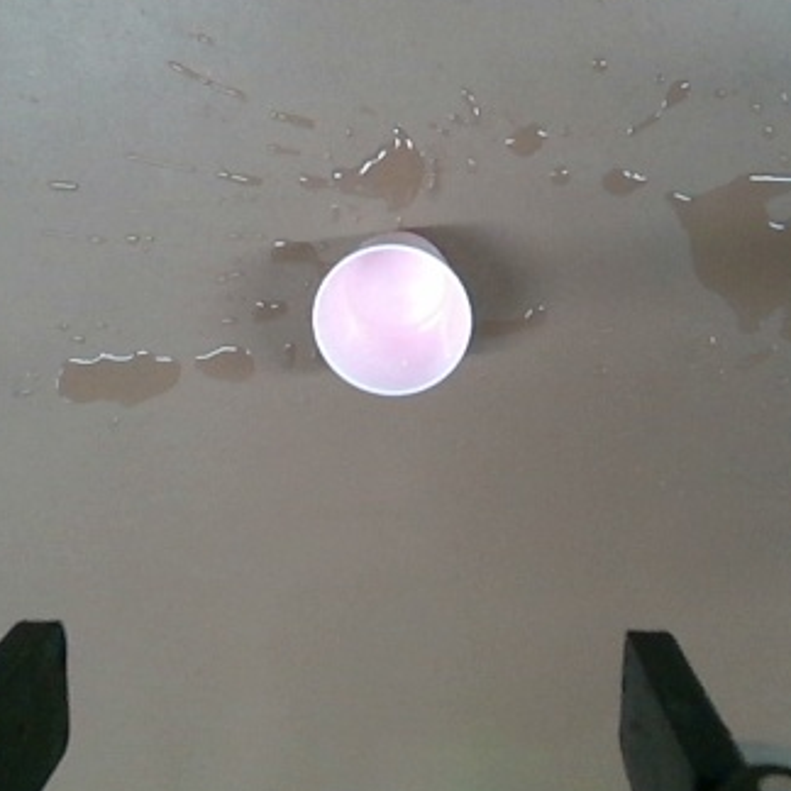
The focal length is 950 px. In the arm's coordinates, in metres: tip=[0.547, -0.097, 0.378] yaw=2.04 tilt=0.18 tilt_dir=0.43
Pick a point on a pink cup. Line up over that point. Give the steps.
Pink cup: at (396, 316)
Spot straight below the gripper: (388, 280)
Error right in the image ~ 0.004 m
Error up in the image ~ -0.023 m
Image right, in the arm's axes = (cos(yaw), sin(yaw)) = (cos(2.04), sin(2.04)) = (-0.452, 0.892)
Image up, in the arm's axes = (-sin(yaw), cos(yaw)) = (-0.892, -0.452)
Move = error right * image right + error up * image up = 0.004 * (-0.452, 0.892) + (-0.023) * (-0.892, -0.452) = (0.019, 0.014) m
New position = tip + move = (0.547, -0.097) + (0.019, 0.014) = (0.566, -0.083) m
Length of the move = sqrt(0.019**2 + 0.014**2) = 0.024 m
Lined up already (within 0.02 m)? 0.024 >= 0.02, so no
